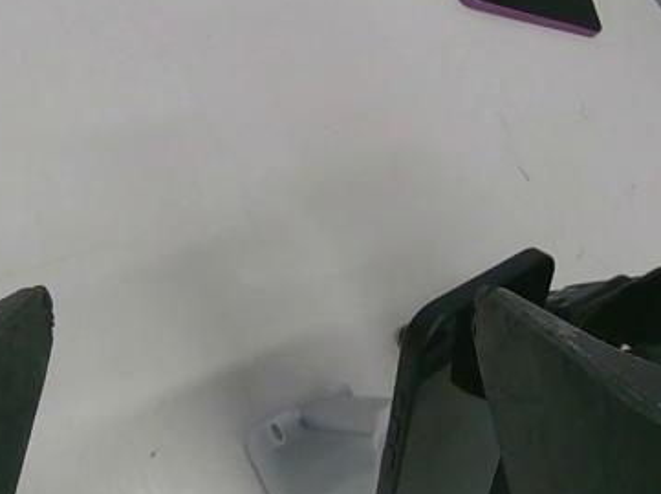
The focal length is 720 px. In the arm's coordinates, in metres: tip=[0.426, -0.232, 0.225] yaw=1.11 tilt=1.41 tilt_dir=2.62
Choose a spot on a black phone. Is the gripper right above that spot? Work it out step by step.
Black phone: pixel (440, 440)
Going straight down, the gripper lands at: (93, 476)
Offset right in the picture: about 0.106 m
Offset up in the picture: about 0.000 m
Picture right, in the arm's axes = (cos(yaw), sin(yaw)) = (cos(1.11), sin(1.11)) = (0.445, 0.896)
Picture up, in the arm's axes = (-sin(yaw), cos(yaw)) = (-0.896, 0.445)
Move = offset right * picture right + offset up * picture up = 0.106 * (0.445, 0.896) + 0.000 * (-0.896, 0.445) = (0.047, 0.095) m
New position = tip + move = (0.426, -0.232) + (0.047, 0.095) = (0.473, -0.137) m
Distance to move = sqrt(0.047^2 + 0.095^2) = 0.106 m
Lined up (within 0.02 m)? 0.106 >= 0.02, so no
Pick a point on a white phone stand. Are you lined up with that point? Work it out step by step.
White phone stand: pixel (321, 476)
Going straight down, the gripper lands at: (93, 476)
Offset right in the picture: about 0.110 m
Offset up in the picture: about 0.006 m
Picture right, in the arm's axes = (cos(yaw), sin(yaw)) = (cos(1.11), sin(1.11)) = (0.445, 0.896)
Picture up, in the arm's axes = (-sin(yaw), cos(yaw)) = (-0.896, 0.445)
Move = offset right * picture right + offset up * picture up = 0.110 * (0.445, 0.896) + 0.006 * (-0.896, 0.445) = (0.044, 0.101) m
New position = tip + move = (0.426, -0.232) + (0.044, 0.101) = (0.470, -0.131) m
Distance to move = sqrt(0.044^2 + 0.101^2) = 0.110 m
Lined up (within 0.02 m)? 0.110 >= 0.02, so no
